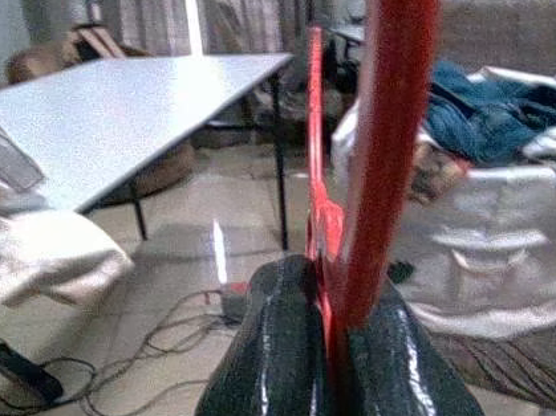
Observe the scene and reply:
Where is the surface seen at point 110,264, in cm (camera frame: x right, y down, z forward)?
(-18.5, 6.3, 59.1)

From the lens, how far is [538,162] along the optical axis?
2.225 feet

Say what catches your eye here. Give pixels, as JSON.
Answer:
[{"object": "red hanger", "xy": [397, 98]}]

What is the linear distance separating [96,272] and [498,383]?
0.555 metres

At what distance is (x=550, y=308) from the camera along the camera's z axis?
78.9 cm

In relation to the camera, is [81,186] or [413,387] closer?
[413,387]

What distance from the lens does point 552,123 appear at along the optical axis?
0.690 m

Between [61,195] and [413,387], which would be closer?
[413,387]

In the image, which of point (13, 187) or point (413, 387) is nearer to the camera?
point (413, 387)

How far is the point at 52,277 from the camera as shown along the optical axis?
20.84 inches

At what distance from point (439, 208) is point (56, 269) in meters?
0.495

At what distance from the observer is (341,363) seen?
0.223 feet

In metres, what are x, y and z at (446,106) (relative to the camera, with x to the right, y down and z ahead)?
(0.228, -0.137, 0.733)

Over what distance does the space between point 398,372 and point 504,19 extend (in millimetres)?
1141

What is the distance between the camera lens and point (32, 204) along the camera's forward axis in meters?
0.566

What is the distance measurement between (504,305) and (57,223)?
0.633 meters

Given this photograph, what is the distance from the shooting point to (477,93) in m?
0.819

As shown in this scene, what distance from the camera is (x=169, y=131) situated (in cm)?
91.7
